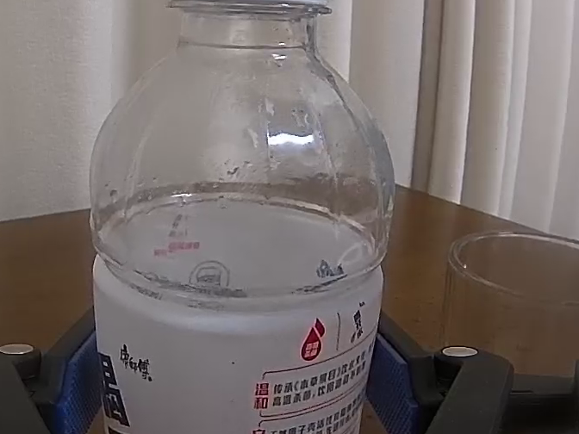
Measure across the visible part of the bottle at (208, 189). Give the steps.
Real size ≈ 5.8 cm
Edges: (90, 189), (393, 189)
Size in the image = 393 - 90 = 303 px
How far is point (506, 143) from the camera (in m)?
0.801
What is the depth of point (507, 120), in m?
0.787
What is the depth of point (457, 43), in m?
0.713
